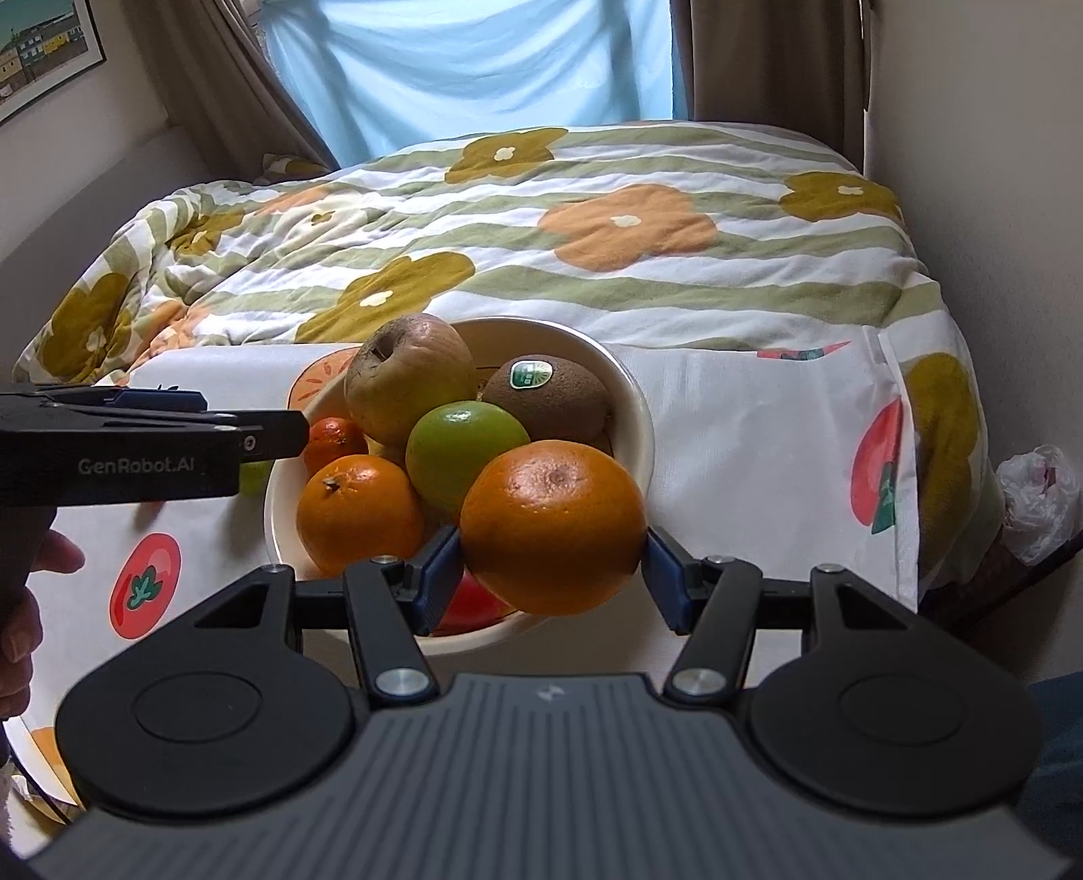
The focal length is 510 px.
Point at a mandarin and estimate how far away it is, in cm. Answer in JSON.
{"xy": [554, 518], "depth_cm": 12.2}
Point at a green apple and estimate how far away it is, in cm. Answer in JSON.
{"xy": [453, 441], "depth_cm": 21.2}
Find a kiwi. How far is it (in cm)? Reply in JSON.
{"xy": [554, 395], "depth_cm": 24.1}
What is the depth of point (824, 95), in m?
0.978
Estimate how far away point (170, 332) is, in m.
0.894
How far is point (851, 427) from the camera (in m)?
0.229
